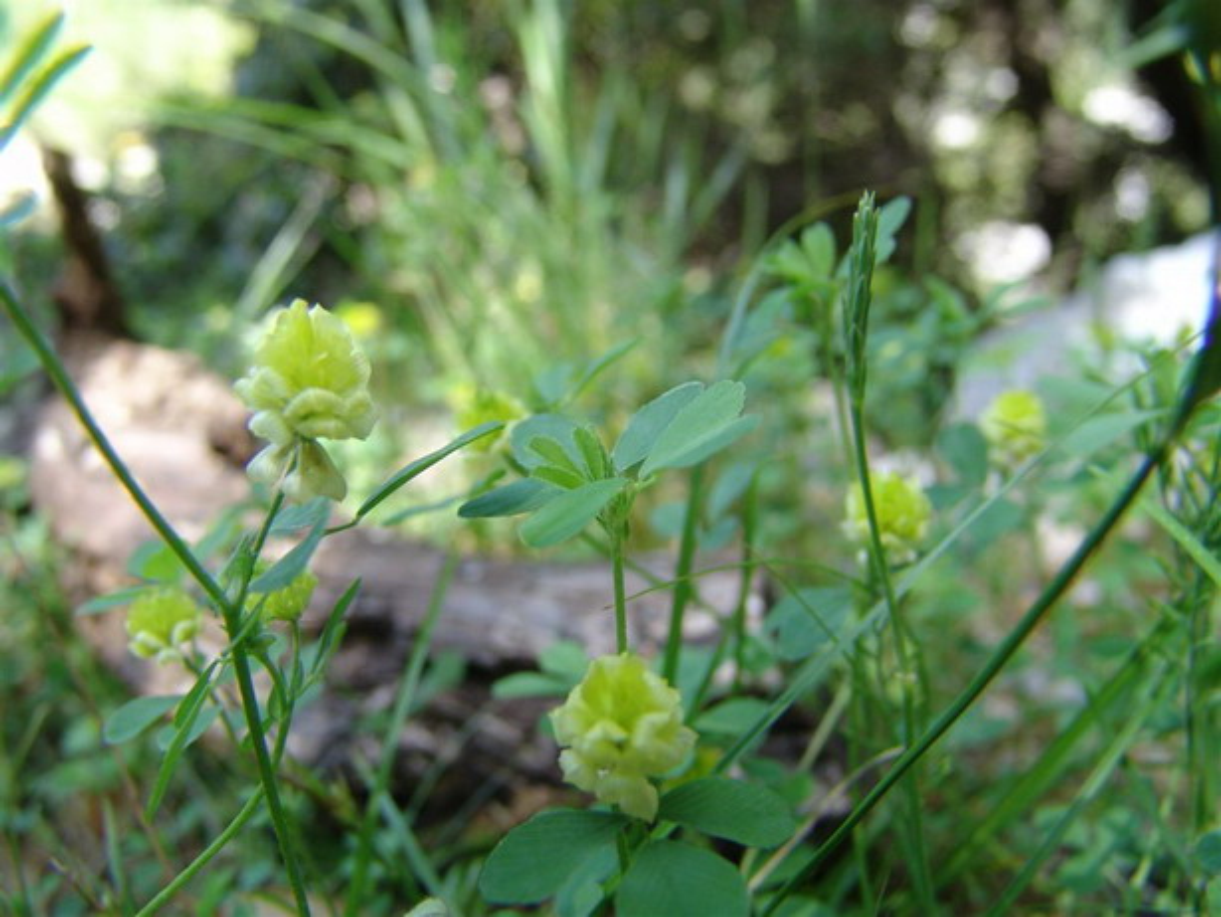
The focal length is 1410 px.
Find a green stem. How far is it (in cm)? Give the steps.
Pixel: (979, 679)
Endpoints: (768, 914), (1166, 444)
Span in the image = √((1166 − 768)² + (914 − 444)²) = 616 px
Real span ≈ 4.2 cm
Distance from the camera = focal length × real span / span in the image = 1410 × 4.2 / 616 = 9.6 cm
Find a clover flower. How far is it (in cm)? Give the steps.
Pixel: (307, 400)
Endpoints: (301, 498), (313, 307)
Span in the image = √((313 − 301)² + (498 − 307)²) = 191 px
Real span ≈ 1.4 cm
Distance from the camera = focal length × real span / span in the image = 1410 × 1.4 / 191 = 10.3 cm
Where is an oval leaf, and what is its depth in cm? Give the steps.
Pixel: (545, 854)
Endpoints: (482, 892), (623, 816)
Span in the image = √((623 − 482)² + (892 − 816)²) = 160 px
Real span ≈ 1.2 cm
Distance from the camera = focal length × real span / span in the image = 1410 × 1.2 / 160 = 10.6 cm
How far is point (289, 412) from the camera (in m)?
0.10
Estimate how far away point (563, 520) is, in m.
0.10
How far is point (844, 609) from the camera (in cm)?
14.2
